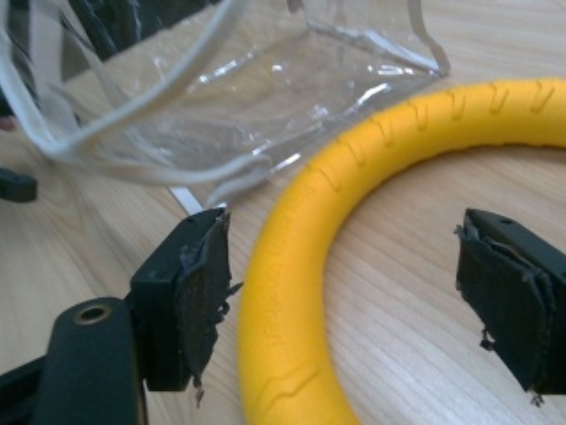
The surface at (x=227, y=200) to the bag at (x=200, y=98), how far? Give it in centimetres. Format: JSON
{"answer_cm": 16.6}
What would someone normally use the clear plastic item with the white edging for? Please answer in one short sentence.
It looks like a clear bag, which is normally used for storing or carrying things.
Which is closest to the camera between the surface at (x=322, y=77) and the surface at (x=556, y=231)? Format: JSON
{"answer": "surface at (x=556, y=231)"}
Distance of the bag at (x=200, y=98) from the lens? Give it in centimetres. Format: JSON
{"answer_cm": 39.8}
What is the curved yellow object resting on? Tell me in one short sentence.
The curved yellow object is resting on a light wood-grain surface.
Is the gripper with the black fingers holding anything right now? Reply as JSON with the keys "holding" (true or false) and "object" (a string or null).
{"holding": false, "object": null}
